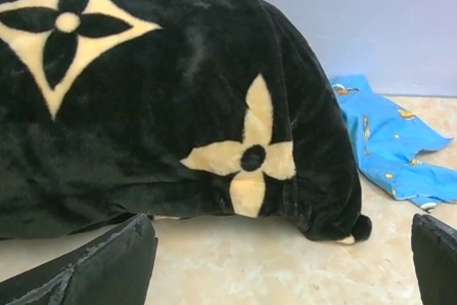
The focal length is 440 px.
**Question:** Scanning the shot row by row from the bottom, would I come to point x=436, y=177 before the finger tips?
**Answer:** No.

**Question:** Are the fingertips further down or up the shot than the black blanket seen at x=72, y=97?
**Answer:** The fingertips are further down in the shot.

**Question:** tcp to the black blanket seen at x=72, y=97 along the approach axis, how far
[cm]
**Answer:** Looks like 20.5 centimeters.

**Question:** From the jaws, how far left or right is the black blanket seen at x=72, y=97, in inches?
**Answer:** About 7.0 inches left.

